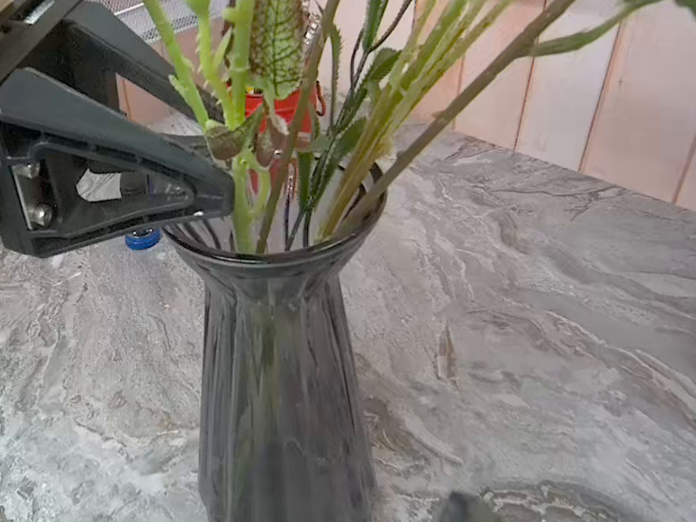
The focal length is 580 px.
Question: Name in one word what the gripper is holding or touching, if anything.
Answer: Stem

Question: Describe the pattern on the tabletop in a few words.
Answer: Grey, marble-like swirls and veins

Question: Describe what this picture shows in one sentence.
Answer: A black gripper reaches in from the left toward green stems standing in a dark, see-through vase on a grey marbled surface.

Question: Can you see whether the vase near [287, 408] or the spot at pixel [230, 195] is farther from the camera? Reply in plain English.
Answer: I think the vase near [287, 408].

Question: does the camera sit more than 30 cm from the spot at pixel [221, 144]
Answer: No

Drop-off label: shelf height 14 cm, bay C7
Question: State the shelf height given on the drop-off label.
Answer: 14 cm

